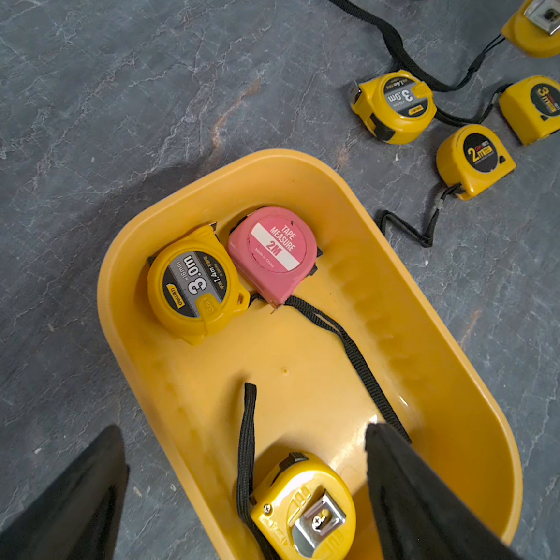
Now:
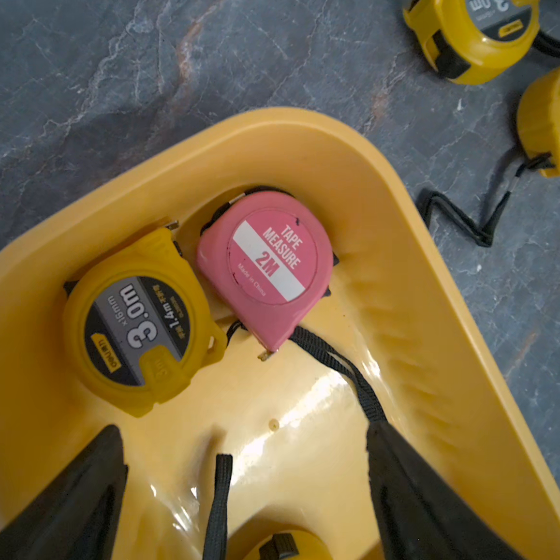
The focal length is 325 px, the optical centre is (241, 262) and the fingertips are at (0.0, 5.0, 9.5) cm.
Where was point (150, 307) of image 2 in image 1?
[201, 269]
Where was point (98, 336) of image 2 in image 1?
[170, 286]
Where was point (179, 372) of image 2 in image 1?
[221, 310]
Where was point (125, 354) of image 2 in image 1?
[187, 297]
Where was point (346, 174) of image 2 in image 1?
[318, 189]
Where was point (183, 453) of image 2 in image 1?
[220, 388]
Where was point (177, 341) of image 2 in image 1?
[219, 290]
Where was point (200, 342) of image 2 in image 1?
[233, 292]
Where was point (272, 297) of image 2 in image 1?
[278, 267]
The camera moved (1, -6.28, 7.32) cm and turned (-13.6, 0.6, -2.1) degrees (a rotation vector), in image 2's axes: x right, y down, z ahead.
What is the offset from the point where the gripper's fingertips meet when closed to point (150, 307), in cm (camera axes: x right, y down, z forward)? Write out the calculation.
In image 1: (201, 269)
Lens distortion: small
Without the rotation = (201, 269) rotated by (13.6, -0.6, 2.1) degrees = (198, 189)
Parallax in y = 189 - 307 = -118 px
Pixels from centre = 189 - 262 = -73 px
Depth = (focal length * move down - pixels from centre * move ahead) / parallax = (325 * (-6.28) - (-73) * 7.32) / (-118) = (-2041 - (-534.36)) / (-118) = -1506.64 / (-118) = 12.8 cm
Right of the camera = (x - centre x) * depth / focal length = (150 - 241) * 12.8 / 325 = -3.6 cm
Down from the camera = (y - centre y) * depth / focal length = (307 - 262) * 12.8 / 325 = 1.8 cm
Offset = (right, down, depth) - fingertips = (-3.6, 1.8, 12.8) - (0.0, 5.0, 9.5) = (-3.6, -3.2, 3.3) cm
If I closed now, would that point be between the fingertips? no
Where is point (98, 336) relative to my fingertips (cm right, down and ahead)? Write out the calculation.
In image 1: (170, 286)
Lens distortion: small
Without the rotation = (170, 286) rotated by (13.6, -0.6, 2.1) degrees = (166, 206)
Parallax in y = 206 - 336 = -130 px
Pixels from centre = 206 - 262 = -56 px
Depth = (focal length * move down - pixels from centre * move ahead) / parallax = (325 * (-6.28) - (-56) * 7.32) / (-130) = (-2041 - (-409.92)) / (-130) = -1631.08 / (-130) = 12.5 cm
Right of the camera = (x - centre x) * depth / focal length = (98 - 241) * 12.5 / 325 = -5.5 cm
Down from the camera = (y - centre y) * depth / focal length = (336 - 262) * 12.5 / 325 = 2.8 cm
Offset = (right, down, depth) - fingertips = (-5.5, 2.8, 12.5) - (0.0, 5.0, 9.5) = (-5.5, -2.2, 3.0) cm
If I closed now, would that point be between the fingertips? no
